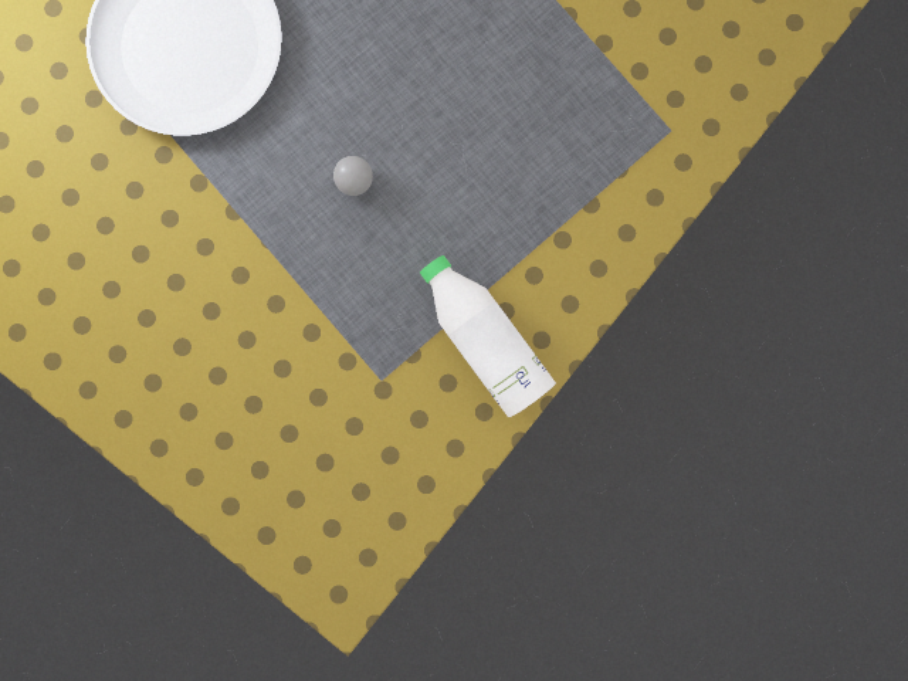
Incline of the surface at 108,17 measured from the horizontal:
31 deg
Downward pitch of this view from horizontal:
88 deg
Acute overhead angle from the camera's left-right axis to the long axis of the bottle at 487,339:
54 deg
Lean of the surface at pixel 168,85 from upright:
90 deg
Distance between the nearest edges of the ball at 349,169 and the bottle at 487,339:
10.2 cm
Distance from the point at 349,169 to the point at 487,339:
21.8 cm
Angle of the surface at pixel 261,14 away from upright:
62 deg
